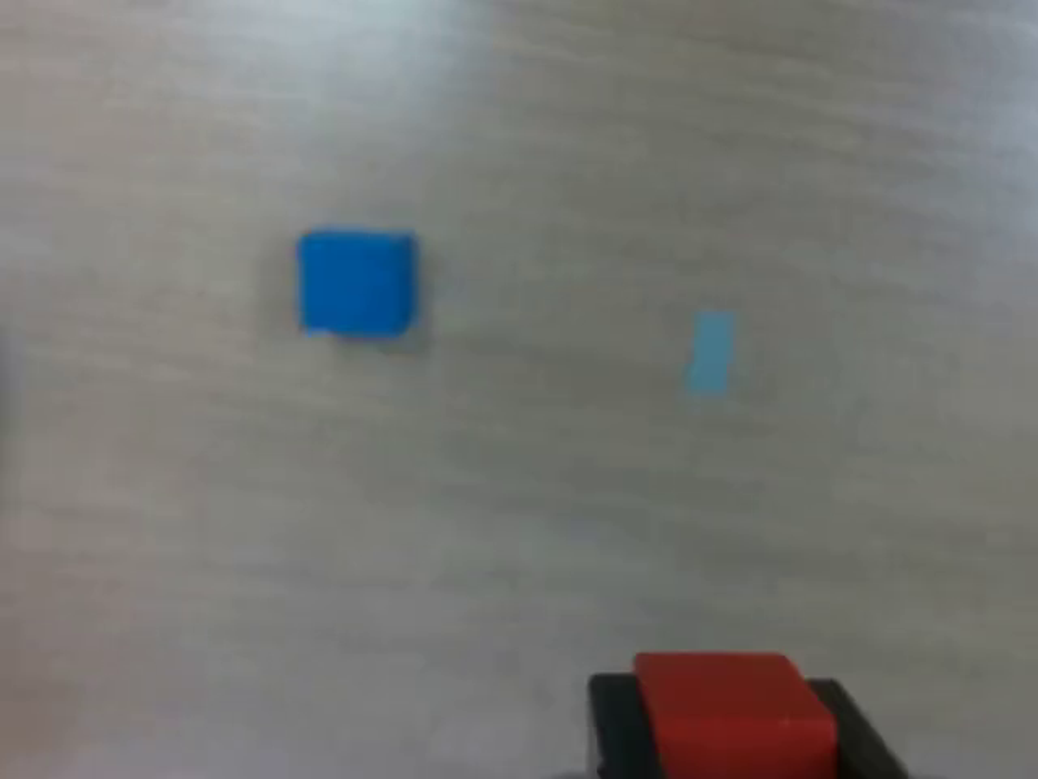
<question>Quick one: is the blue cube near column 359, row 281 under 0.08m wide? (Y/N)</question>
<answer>Y</answer>
